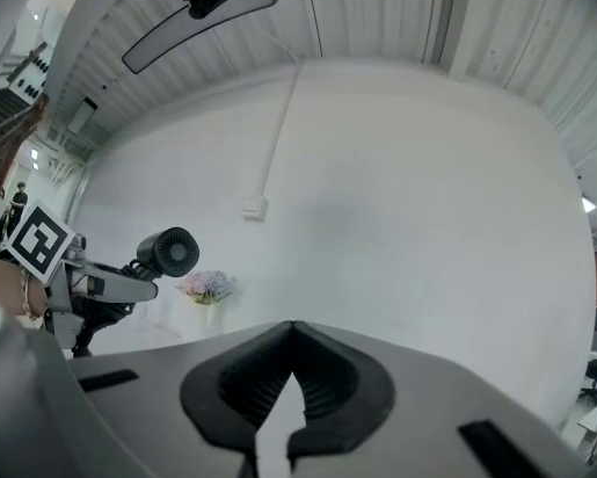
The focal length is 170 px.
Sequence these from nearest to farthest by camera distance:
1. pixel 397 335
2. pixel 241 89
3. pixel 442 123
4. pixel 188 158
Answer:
1. pixel 397 335
2. pixel 442 123
3. pixel 188 158
4. pixel 241 89

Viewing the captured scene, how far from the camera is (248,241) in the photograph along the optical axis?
2.178 ft

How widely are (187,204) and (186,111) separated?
3.256 feet

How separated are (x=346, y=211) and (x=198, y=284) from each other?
21.70 inches

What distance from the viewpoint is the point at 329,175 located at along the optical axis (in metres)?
0.661

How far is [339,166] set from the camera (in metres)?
0.664

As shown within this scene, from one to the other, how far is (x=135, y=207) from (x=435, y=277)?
165.5 cm

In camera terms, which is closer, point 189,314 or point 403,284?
point 403,284

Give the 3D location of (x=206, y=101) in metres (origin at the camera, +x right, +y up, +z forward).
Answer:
(-0.711, 1.070, 1.070)

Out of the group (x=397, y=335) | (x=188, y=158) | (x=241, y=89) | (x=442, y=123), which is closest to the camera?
(x=397, y=335)

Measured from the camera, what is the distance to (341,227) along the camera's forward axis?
0.599 meters

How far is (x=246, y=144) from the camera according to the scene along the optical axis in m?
0.811

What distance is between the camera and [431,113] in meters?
0.640

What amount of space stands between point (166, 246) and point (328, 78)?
1236 mm

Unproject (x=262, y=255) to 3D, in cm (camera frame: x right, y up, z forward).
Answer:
(-13.2, -6.2, 63.7)

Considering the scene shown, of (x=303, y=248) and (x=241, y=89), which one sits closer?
(x=303, y=248)

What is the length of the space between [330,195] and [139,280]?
0.604m

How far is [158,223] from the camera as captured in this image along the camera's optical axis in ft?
2.690

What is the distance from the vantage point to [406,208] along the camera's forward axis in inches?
22.17

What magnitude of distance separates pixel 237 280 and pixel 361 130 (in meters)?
0.822

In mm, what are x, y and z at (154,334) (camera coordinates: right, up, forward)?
(-616, -410, 572)

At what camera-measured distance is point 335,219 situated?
61.1 cm

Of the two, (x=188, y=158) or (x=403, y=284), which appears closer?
(x=403, y=284)
